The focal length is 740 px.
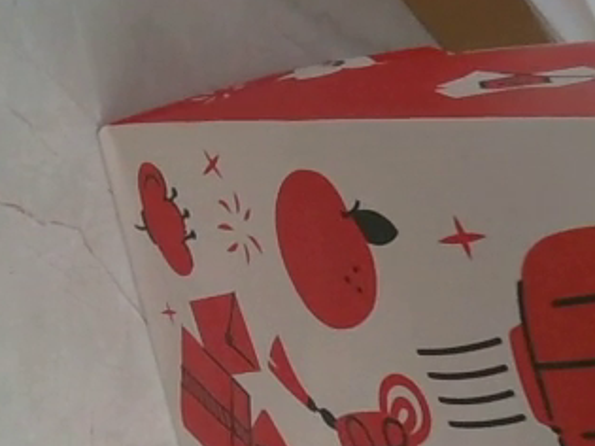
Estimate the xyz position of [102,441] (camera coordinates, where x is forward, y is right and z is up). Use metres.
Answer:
(0.263, -0.071, -0.080)

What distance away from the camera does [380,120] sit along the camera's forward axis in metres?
0.153

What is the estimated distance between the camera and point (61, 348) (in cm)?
25.0

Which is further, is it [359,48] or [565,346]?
[359,48]

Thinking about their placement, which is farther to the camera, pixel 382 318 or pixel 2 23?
pixel 2 23

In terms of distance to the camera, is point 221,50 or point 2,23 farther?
point 221,50

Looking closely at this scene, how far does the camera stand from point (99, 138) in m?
0.253

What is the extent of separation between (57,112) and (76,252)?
0.047 m

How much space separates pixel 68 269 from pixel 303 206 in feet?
0.358

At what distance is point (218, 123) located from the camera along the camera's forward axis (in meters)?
0.199

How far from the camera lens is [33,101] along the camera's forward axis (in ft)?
0.780

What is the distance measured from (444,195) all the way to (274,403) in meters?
0.096

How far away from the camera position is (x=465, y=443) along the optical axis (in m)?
0.152

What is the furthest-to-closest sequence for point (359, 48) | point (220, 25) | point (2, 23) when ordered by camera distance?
point (359, 48) > point (220, 25) > point (2, 23)

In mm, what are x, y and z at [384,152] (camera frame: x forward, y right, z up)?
(153, 17, 14)

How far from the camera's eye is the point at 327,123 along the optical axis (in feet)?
0.541

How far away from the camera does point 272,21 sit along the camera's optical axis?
0.296 metres

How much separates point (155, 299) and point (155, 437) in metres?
0.057

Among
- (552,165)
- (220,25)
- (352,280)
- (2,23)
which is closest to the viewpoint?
(552,165)

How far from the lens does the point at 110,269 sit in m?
0.260

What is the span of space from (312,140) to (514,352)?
64 mm

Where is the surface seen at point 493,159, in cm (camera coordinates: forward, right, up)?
(13.3, 3.4, 1.1)

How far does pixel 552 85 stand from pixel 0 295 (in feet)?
0.580
